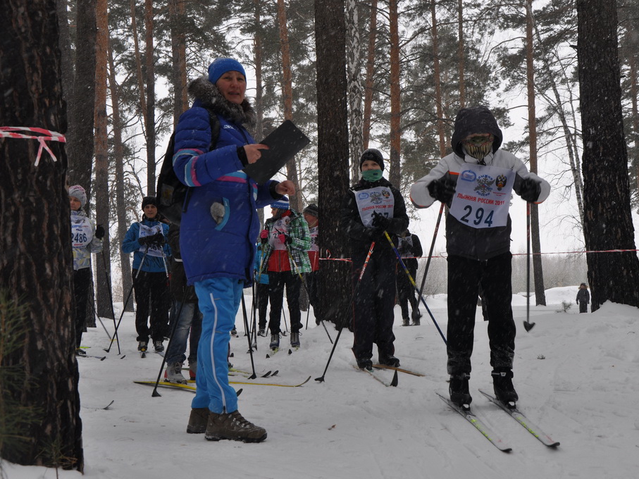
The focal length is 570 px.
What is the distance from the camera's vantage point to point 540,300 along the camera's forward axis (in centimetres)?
2181

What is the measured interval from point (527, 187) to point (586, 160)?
12.7 feet

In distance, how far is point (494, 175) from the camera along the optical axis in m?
4.04

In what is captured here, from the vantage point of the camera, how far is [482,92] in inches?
843

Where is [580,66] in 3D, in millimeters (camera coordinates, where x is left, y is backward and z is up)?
(-3337, -7313, 2213)

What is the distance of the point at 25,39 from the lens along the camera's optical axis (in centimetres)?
233

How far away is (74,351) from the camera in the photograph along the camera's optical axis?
8.03 ft

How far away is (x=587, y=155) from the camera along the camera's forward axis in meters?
7.20

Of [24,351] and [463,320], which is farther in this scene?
[463,320]

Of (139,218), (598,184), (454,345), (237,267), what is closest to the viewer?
(237,267)

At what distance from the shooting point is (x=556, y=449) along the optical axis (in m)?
3.02

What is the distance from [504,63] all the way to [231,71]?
723 inches

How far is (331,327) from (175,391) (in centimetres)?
323

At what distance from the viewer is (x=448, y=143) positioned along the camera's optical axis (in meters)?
21.0

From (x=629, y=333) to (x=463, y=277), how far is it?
2444 mm

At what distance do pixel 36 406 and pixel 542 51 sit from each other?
20732 mm

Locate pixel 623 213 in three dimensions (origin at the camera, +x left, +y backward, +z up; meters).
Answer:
(-3.70, -6.96, 0.31)

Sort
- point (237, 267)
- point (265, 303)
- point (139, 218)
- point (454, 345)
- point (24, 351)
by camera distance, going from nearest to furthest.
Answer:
1. point (24, 351)
2. point (237, 267)
3. point (454, 345)
4. point (265, 303)
5. point (139, 218)

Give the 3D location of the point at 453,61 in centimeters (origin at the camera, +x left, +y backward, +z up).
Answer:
(-467, -2000, 621)

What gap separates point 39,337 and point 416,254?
9276mm

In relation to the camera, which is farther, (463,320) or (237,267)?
(463,320)

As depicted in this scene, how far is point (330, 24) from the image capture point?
27.0 ft
